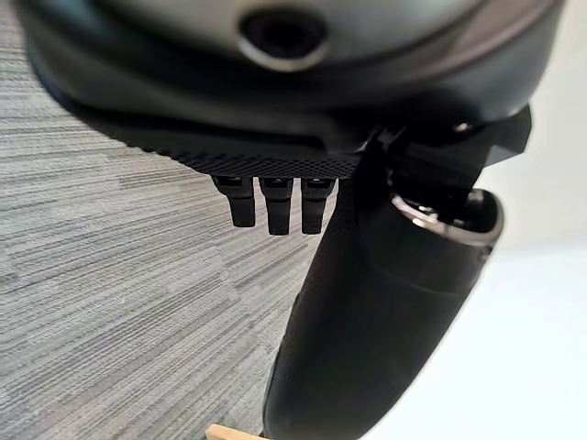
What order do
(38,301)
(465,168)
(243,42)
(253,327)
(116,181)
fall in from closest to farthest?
(243,42) → (465,168) → (38,301) → (116,181) → (253,327)

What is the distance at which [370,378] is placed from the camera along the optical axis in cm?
7.3

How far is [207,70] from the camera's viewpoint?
0.148 feet

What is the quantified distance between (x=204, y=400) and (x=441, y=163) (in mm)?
782

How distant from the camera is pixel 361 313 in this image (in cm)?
6.4

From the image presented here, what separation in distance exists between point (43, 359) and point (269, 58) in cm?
68.6

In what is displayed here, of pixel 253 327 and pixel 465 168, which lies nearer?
pixel 465 168

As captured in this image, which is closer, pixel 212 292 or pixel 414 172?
pixel 414 172

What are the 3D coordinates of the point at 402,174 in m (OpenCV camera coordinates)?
(0.022, -0.013, 0.066)

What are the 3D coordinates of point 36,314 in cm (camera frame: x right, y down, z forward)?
(-48.4, 15.0, 49.2)

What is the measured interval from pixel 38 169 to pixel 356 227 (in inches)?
28.54

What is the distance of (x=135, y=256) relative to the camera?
2.050 feet

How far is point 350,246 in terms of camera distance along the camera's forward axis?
0.062 meters

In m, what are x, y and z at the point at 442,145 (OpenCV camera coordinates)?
(0.030, -0.019, 0.062)

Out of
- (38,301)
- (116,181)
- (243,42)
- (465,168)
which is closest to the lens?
(243,42)

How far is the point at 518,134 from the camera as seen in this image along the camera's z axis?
0.064 m

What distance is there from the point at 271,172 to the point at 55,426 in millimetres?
679

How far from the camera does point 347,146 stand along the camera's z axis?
0.063 meters

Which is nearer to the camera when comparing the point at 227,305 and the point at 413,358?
the point at 413,358

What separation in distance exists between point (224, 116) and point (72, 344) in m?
0.671

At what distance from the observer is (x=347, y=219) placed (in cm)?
6.3

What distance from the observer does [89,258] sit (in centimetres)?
56.6
